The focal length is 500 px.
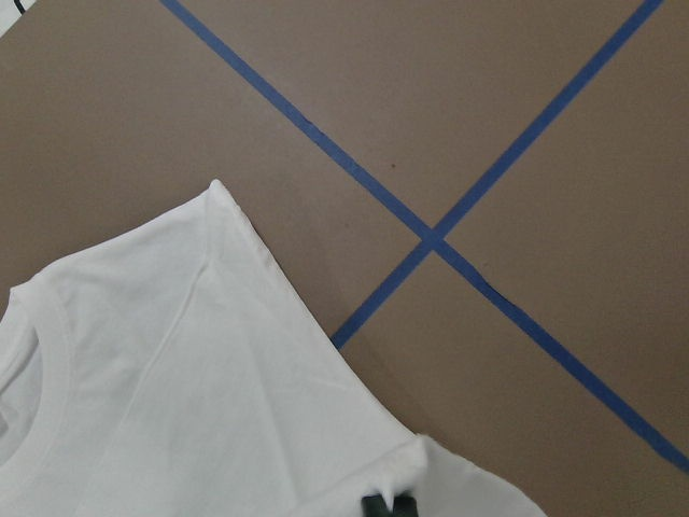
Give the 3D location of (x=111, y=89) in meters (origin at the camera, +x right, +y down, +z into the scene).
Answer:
(-0.194, -0.138, 0.412)

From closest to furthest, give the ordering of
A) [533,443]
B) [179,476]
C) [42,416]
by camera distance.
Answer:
[533,443] < [179,476] < [42,416]

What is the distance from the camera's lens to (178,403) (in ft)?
1.147

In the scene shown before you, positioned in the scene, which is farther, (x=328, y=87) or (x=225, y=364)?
(x=328, y=87)

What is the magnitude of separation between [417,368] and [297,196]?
0.491 ft

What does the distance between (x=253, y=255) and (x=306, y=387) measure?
0.098 metres

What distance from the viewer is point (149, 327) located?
36.4cm

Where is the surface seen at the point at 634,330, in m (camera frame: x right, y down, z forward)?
(0.184, 0.047, 0.316)

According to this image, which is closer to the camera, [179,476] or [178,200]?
[179,476]

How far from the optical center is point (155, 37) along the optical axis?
0.414 meters

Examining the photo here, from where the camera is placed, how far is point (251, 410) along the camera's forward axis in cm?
33.9

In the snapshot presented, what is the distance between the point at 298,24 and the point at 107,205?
0.208 m

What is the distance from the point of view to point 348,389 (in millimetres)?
326

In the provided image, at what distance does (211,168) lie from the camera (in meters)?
0.383

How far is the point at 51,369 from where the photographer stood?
37.2cm

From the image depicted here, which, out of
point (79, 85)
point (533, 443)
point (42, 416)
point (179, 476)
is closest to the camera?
point (533, 443)

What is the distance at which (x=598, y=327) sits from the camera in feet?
1.050

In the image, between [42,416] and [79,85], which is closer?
[42,416]

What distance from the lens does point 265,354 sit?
34.2cm

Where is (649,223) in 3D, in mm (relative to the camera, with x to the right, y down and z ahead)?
(200, -22, 327)

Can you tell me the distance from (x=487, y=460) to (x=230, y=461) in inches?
6.62

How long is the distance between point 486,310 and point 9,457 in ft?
1.185

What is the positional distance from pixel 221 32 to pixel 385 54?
138 millimetres
